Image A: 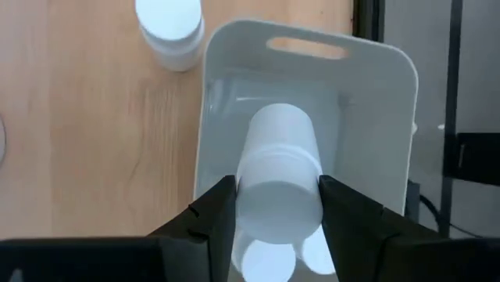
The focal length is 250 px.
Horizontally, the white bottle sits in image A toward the left.
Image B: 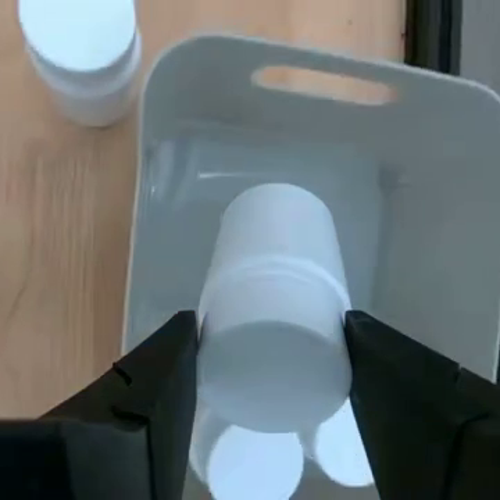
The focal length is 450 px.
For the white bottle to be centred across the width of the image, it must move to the right.
